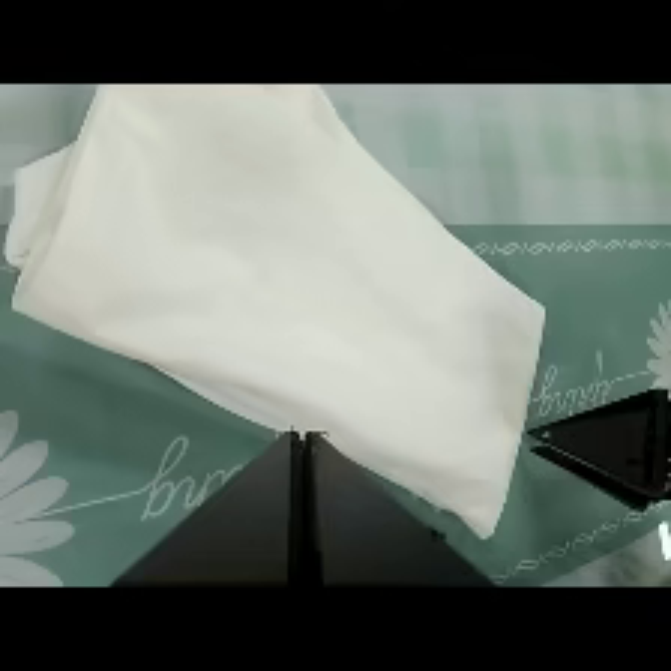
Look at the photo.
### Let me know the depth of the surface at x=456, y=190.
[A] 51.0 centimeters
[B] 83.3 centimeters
A

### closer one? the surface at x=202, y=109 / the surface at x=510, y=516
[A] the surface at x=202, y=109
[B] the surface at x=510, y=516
A

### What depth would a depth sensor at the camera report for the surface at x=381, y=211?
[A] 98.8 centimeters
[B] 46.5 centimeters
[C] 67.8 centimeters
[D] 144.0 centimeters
B

